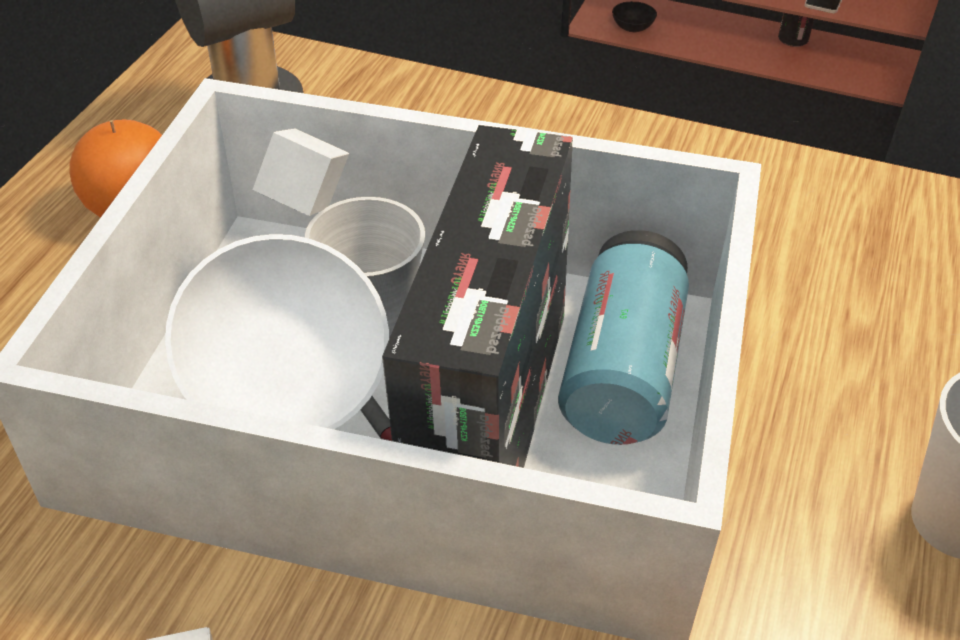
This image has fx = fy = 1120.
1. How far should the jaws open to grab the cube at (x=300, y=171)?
Approximately 51 millimeters.
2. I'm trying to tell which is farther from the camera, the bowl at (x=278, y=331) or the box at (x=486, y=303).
The bowl.
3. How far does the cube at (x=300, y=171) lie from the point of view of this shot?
Approximately 740 millimeters.
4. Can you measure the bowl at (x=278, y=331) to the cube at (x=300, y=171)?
Approximately 111 millimeters.
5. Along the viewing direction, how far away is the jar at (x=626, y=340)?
Approximately 700 millimeters.
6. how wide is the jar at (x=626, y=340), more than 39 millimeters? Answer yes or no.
Yes.
